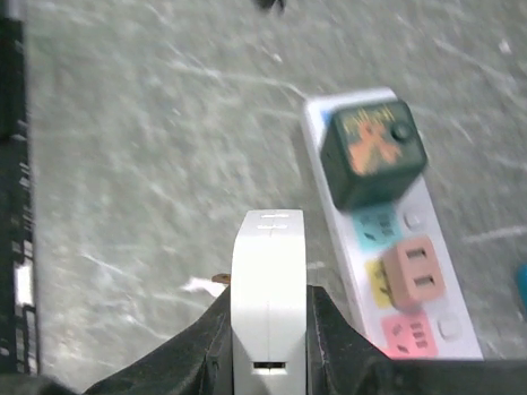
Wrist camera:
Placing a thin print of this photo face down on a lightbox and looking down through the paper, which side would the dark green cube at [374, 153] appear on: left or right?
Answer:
left
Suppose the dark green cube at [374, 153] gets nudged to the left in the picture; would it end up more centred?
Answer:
yes
